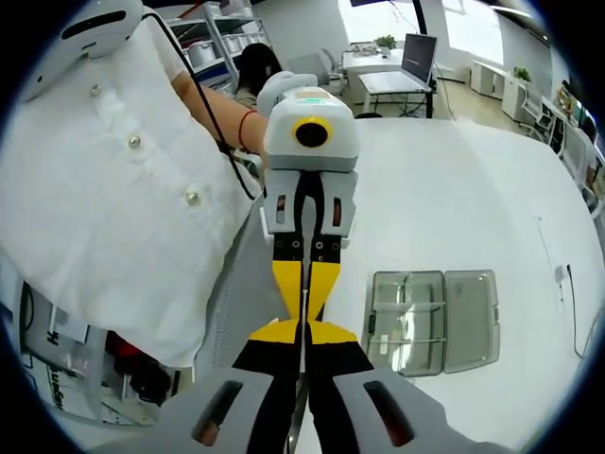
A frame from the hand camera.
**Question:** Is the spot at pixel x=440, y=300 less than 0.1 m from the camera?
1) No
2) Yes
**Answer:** 1

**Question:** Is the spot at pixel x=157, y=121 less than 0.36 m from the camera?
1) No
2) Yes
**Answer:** 2

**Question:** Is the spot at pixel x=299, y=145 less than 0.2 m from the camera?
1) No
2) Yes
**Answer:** 2

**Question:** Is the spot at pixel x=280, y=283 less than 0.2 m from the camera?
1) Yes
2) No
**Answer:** 1

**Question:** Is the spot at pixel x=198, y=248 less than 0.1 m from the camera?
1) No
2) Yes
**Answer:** 1

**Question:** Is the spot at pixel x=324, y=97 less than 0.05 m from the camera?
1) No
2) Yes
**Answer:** 1

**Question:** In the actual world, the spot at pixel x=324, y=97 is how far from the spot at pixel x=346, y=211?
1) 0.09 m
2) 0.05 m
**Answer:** 1

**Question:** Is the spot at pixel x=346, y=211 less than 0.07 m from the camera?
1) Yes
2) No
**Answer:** 2

